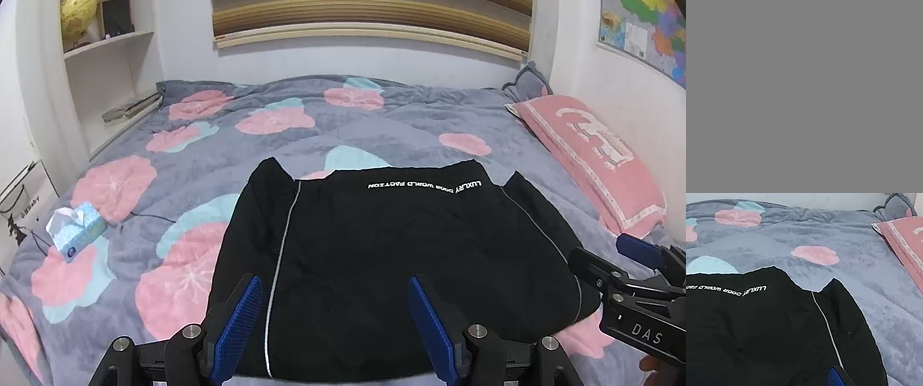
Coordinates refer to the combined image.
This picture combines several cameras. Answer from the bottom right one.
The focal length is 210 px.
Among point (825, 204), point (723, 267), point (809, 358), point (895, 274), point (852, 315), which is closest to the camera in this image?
point (809, 358)

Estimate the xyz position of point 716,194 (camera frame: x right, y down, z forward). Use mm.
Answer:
(-442, -528, 977)

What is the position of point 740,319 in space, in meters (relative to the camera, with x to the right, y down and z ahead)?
(-0.095, 0.044, 0.300)

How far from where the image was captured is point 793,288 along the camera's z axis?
389 millimetres

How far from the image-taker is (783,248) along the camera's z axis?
0.713 metres

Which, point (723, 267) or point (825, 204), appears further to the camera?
point (825, 204)

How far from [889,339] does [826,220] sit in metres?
0.696

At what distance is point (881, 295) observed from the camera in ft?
1.834

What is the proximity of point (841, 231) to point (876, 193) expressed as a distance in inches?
16.62

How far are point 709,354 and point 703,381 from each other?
0.038 meters

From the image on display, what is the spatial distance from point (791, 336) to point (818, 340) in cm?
4.4

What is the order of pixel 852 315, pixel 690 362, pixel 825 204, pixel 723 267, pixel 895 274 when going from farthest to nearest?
1. pixel 825 204
2. pixel 895 274
3. pixel 723 267
4. pixel 852 315
5. pixel 690 362

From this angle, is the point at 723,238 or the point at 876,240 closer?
the point at 723,238

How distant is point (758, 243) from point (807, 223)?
291 millimetres

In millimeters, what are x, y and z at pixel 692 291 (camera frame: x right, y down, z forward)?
(-194, 0, 327)

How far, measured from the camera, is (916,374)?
0.354 metres

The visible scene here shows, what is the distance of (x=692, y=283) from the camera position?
0.346 meters

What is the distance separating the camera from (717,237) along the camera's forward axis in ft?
2.403

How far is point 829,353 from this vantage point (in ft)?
0.993

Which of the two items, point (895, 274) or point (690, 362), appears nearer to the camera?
point (690, 362)

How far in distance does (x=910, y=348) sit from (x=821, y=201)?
2.963 feet

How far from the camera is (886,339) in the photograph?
1.373 ft

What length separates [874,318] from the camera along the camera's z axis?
474mm
